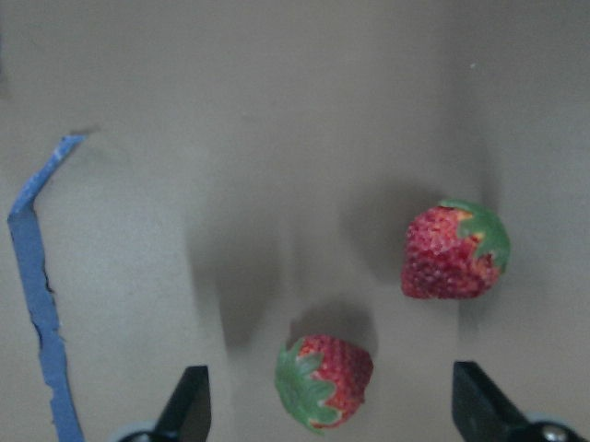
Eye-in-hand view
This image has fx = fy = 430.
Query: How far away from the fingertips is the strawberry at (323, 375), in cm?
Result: About 1.6 centimeters straight-line.
